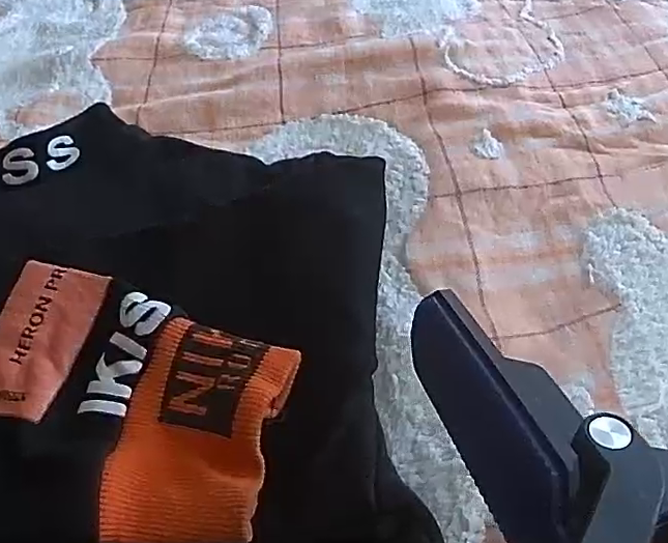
Input: Is the camera more than 8 cm away from the point at [5, 472]? (Y/N)
Output: Y
Input: What depth does the camera see the point at [269, 448] at?
Output: About 21.1 cm from the camera.
Input: Distance of the point at [619, 272] relative to the point at [173, 453]?
Output: I'd say 19.6 cm.
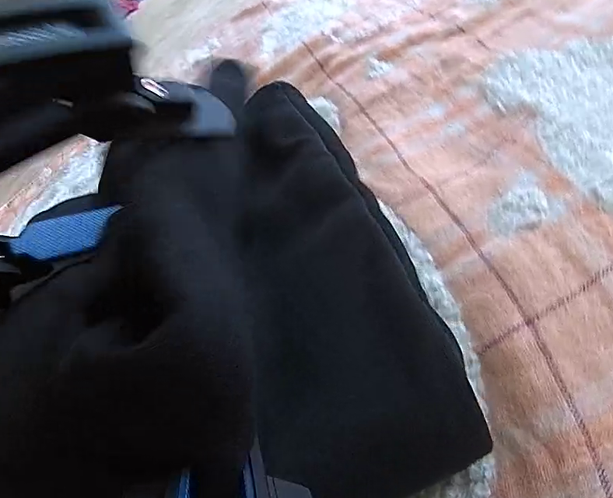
Input: Is the camera more than 14 cm away from the point at [478, 444]? (Y/N)
Output: N
Input: What depth does the camera see the point at [611, 304] at?
Output: About 11.7 cm from the camera.
Input: Distance of the point at [478, 444] relative to the point at [418, 60]?
Output: I'd say 21.3 cm.
